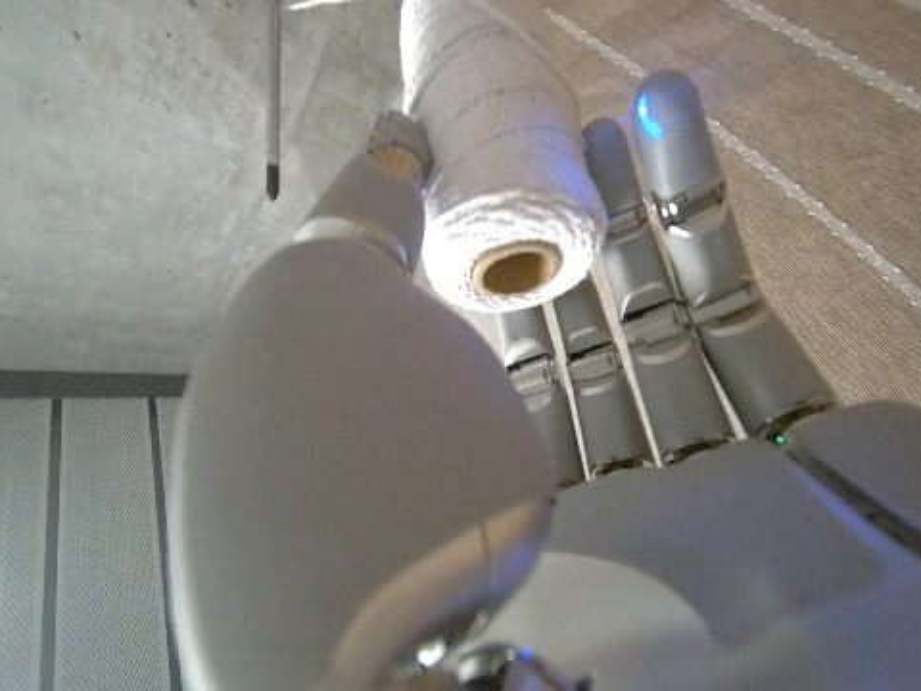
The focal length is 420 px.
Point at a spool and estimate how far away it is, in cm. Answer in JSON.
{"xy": [499, 192], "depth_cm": 10.0}
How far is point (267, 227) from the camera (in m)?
1.05
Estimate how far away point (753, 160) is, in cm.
47.1
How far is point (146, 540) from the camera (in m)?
0.97
